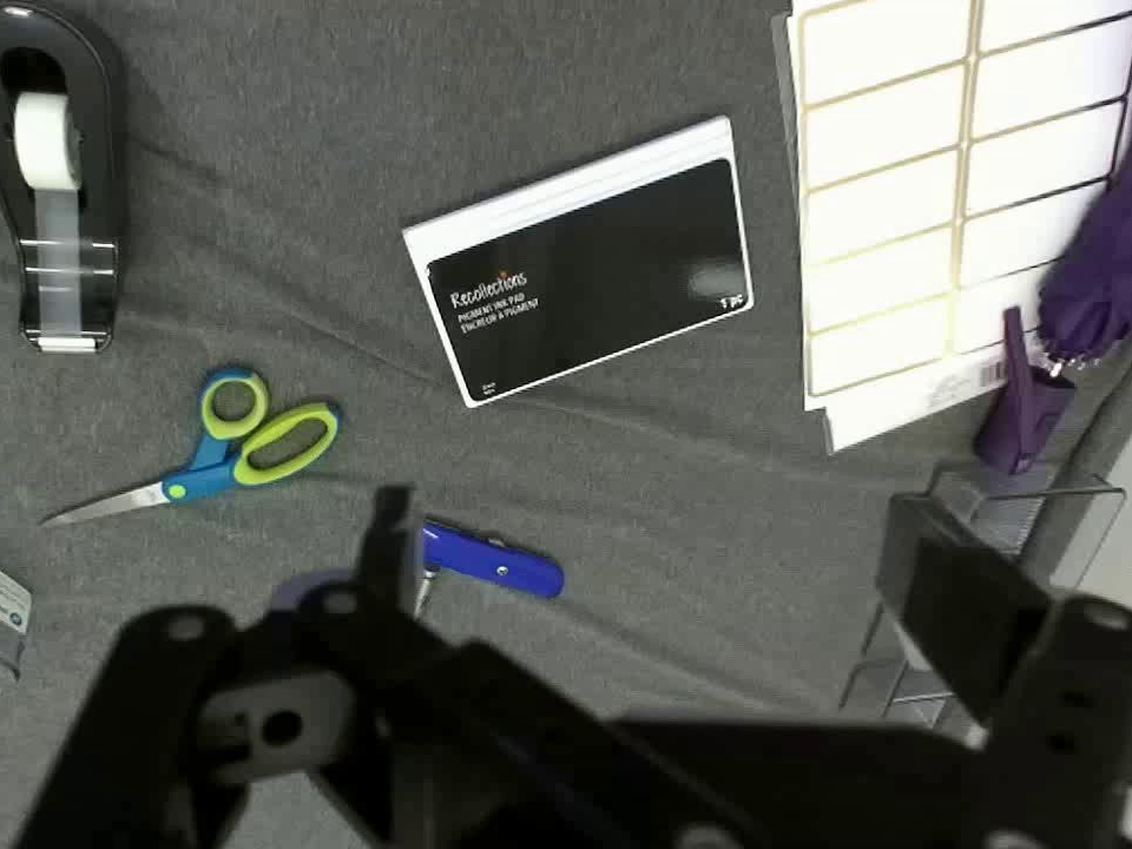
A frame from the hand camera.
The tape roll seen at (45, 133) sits 382 millimetres from the camera.
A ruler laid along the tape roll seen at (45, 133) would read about 42 millimetres.
